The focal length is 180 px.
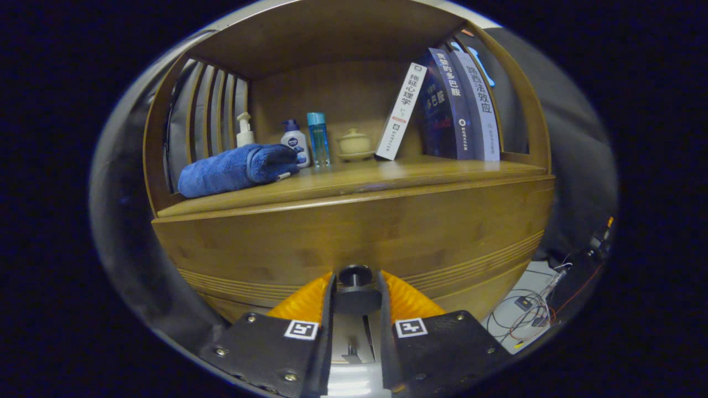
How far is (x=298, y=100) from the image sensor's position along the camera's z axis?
1.300ft

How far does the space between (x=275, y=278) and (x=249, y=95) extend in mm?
557

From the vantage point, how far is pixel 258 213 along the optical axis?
4.67 inches

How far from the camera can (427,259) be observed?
5.37 inches

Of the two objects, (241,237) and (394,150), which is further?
(394,150)

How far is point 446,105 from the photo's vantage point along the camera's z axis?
23.4 centimetres

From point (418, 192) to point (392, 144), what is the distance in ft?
0.67

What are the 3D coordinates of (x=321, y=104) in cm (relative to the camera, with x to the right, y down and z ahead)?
(-9.8, -31.3, 40.7)

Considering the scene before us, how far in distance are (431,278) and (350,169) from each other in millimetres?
184

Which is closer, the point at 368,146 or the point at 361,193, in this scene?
the point at 361,193

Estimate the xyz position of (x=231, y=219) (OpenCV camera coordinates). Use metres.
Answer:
(-0.101, 0.012, 0.119)

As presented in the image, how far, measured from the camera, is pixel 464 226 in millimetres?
130

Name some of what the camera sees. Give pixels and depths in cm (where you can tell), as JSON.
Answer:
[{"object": "lidded ceramic bowl", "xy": [354, 143], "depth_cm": 35.2}, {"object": "lotion bottle", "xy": [296, 143], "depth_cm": 37.6}, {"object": "white pump bottle", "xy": [245, 130], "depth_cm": 32.8}, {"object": "slim blue bottle", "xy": [318, 138], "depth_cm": 36.6}, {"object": "wooden countertop", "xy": [398, 172]}, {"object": "rolled blue towel", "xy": [238, 168], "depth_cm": 17.1}]

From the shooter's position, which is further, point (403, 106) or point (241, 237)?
point (403, 106)

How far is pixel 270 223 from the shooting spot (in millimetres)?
121

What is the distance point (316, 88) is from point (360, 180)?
1.438 ft

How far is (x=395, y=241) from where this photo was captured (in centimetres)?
12.9

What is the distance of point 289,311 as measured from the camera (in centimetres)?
7.9
